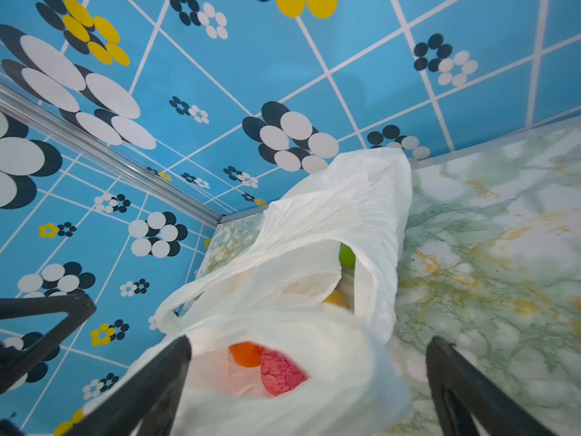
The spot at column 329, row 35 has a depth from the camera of 0.269m.
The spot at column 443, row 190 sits 0.298m from the camera.
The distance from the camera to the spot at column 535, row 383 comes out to 0.178m.
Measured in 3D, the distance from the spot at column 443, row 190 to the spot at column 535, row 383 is 0.196m.
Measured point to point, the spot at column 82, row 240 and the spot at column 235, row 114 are 0.498m apart.
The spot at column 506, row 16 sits 0.204m from the camera.
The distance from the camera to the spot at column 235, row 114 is 0.423m.
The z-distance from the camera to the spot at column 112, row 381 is 0.626m.
